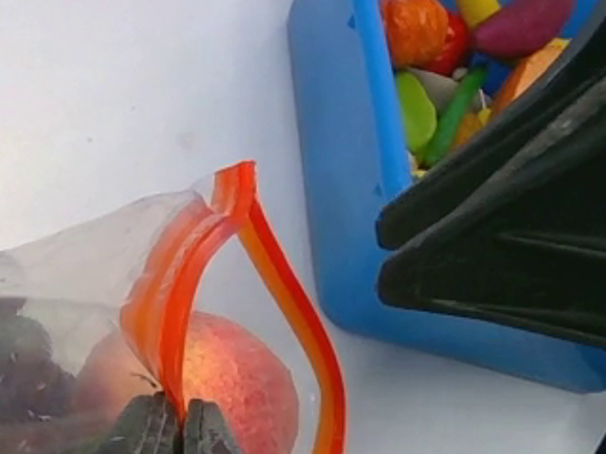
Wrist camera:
> Which lies at the greater depth: the spot at column 466, row 94 or the spot at column 428, row 211?
It would be the spot at column 466, row 94.
> is the spot at column 472, row 208 nearer to camera compared to the spot at column 139, row 443
no
> Camera-to-spot at column 82, row 37 range?
Roughly 0.584 meters from the viewpoint.
